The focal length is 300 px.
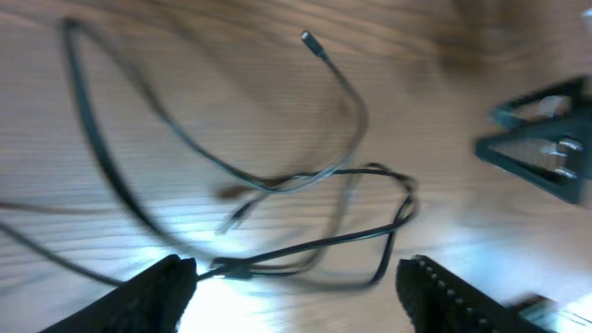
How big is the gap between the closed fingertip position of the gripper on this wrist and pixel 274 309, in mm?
247

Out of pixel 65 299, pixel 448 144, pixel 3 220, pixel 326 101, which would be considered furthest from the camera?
pixel 448 144

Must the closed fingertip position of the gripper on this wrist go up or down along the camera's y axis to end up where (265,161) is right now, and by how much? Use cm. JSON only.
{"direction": "up", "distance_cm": 3.9}

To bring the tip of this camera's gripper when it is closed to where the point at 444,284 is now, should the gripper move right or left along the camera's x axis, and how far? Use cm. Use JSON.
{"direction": "right", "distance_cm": 3.8}

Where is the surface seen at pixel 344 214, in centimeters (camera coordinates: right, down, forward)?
(5.1, 5.2, 33.5)

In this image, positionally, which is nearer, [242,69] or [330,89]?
[242,69]

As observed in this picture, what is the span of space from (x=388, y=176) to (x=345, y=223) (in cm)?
7.6

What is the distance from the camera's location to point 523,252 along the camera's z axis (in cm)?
48.9

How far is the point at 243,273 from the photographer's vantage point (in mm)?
294

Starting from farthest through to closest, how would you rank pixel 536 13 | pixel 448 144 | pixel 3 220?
pixel 536 13 > pixel 448 144 > pixel 3 220

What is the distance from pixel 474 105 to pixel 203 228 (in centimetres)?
37.4

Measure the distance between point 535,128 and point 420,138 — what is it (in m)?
0.16

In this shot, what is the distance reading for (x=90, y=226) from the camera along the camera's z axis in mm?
236

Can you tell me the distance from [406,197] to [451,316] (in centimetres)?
31.3

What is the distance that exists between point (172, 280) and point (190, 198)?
0.612ft

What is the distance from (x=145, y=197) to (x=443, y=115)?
0.35 metres

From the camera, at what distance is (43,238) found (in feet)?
0.73

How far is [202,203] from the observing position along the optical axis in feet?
0.89

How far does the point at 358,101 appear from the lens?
0.33 m

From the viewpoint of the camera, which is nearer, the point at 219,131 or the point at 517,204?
the point at 219,131

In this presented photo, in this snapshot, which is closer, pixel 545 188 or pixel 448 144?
pixel 545 188

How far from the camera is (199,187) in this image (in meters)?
0.27

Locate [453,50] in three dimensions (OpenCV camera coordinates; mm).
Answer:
(196, -147, 375)

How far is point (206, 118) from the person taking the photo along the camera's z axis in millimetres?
263

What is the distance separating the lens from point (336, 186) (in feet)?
1.07

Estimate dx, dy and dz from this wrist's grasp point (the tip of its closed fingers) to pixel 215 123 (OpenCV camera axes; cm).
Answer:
(-7.3, -7.2, 17.1)

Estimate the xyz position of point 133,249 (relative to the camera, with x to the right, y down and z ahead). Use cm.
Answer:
(-13.8, 6.9, 25.1)
